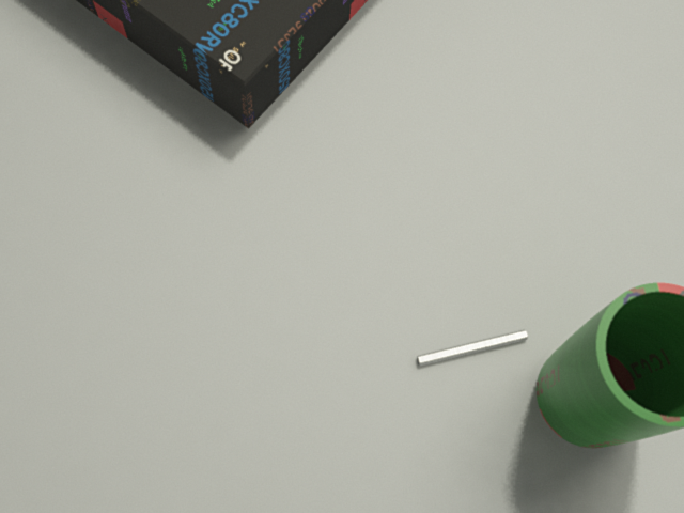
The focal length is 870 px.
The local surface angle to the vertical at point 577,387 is 1°.
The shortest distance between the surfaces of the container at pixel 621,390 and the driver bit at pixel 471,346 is 0.8 cm.
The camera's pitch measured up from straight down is 19°.
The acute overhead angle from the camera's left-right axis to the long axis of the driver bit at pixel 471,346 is 14°.
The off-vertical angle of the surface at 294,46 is 0°.
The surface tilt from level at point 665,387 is 88°.
